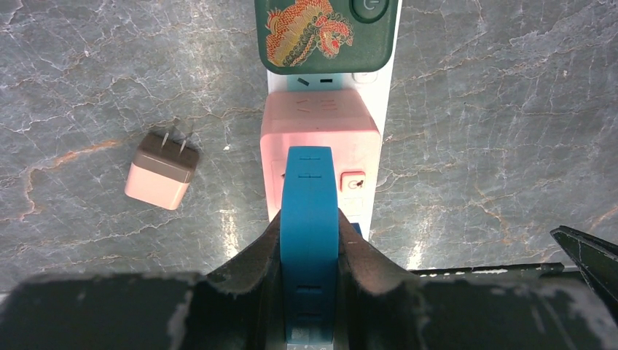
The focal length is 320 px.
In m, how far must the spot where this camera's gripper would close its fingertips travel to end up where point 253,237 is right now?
0.169

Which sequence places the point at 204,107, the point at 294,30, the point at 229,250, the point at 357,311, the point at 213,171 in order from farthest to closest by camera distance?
the point at 229,250 > the point at 213,171 > the point at 204,107 > the point at 294,30 > the point at 357,311

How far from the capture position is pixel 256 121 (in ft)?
0.778

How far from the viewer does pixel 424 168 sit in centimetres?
27.9

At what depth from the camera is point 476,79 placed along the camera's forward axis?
23.7 centimetres

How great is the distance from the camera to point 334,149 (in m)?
0.154

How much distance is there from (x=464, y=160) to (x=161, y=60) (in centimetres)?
25.3

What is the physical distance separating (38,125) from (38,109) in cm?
1.3

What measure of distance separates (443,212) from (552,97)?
5.22 inches

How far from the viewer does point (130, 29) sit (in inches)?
7.65

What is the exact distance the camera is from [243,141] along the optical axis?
24.5 centimetres

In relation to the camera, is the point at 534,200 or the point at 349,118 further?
the point at 534,200

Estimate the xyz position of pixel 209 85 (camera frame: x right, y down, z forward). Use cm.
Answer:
(-7.3, -6.3, 21.9)

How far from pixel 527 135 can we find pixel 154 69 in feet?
0.987

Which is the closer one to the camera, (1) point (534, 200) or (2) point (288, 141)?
(2) point (288, 141)

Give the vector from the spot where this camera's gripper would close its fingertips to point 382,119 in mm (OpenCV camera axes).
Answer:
(49, -57, 65)

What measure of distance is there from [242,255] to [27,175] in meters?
0.252

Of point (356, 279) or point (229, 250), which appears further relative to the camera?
point (229, 250)

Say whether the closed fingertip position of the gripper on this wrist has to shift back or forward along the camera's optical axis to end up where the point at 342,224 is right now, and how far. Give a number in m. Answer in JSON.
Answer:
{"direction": "back", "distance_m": 0.029}

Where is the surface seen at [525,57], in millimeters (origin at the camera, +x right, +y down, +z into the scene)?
(157, -88, 231)

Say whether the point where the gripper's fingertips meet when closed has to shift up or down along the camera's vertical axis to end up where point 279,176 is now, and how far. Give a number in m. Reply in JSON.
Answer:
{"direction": "up", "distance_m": 0.018}

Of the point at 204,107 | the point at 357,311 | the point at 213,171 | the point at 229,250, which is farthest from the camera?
the point at 229,250

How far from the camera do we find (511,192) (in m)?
0.307

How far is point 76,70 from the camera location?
0.669 feet

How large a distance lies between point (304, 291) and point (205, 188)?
19.0 cm

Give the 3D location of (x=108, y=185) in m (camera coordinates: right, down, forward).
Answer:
(-0.168, 0.008, 0.254)

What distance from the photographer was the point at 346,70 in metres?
0.136
